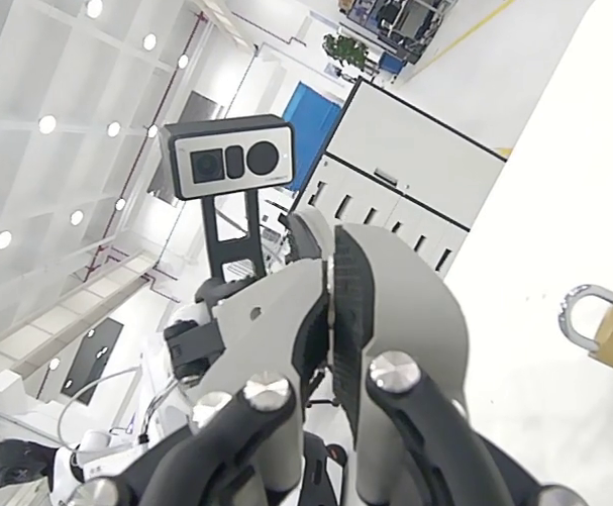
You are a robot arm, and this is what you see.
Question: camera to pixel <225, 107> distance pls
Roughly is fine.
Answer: I'd estimate 6224 millimeters.

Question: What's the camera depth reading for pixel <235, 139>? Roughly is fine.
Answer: It's 241 millimeters away.

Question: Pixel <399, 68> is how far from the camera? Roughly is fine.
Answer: Depth: 5913 millimeters.

